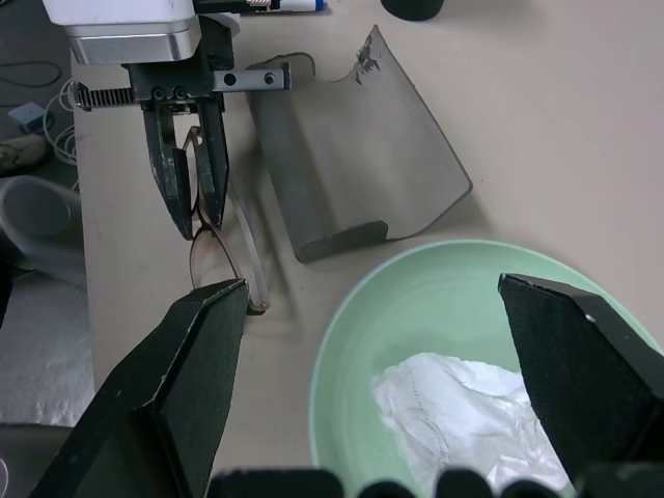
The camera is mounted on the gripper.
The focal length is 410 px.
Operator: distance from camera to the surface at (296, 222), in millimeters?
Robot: I'd estimate 234mm.
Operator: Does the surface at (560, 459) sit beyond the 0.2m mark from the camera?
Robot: no
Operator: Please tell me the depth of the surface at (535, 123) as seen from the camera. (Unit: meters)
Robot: Somewhere near 0.301m.
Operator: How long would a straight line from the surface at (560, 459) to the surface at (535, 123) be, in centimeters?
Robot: Around 28.4cm.
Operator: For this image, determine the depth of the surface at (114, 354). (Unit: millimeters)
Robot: 204mm, roughly.
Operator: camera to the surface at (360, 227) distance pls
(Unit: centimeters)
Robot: About 23.3cm from the camera.
